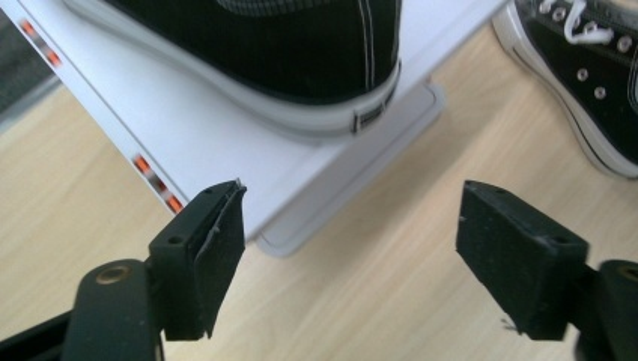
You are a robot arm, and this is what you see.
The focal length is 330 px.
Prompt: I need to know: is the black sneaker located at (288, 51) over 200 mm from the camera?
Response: No

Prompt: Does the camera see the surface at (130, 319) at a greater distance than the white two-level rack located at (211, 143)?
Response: No

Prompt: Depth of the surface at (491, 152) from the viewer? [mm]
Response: 326 mm

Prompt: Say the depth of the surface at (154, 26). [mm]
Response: 136 mm

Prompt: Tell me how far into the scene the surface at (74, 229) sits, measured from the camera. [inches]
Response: 12.5 in

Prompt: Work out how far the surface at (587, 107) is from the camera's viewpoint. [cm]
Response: 29.7 cm

